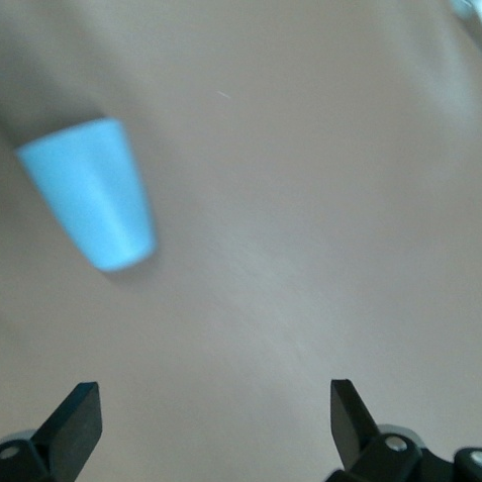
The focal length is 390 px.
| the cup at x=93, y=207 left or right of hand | Left |
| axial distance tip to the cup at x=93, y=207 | 0.163 meters |
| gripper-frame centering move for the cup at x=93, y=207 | Left: 0.108 meters, up: 0.071 meters |
